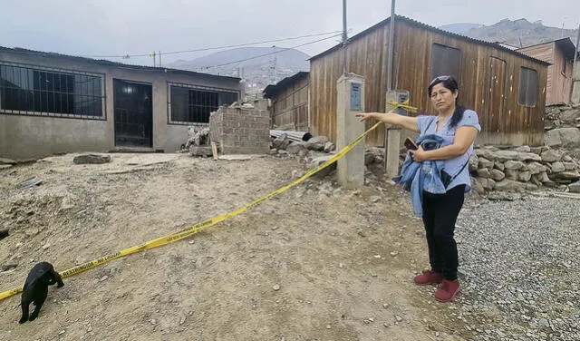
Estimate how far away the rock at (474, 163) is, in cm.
661.7
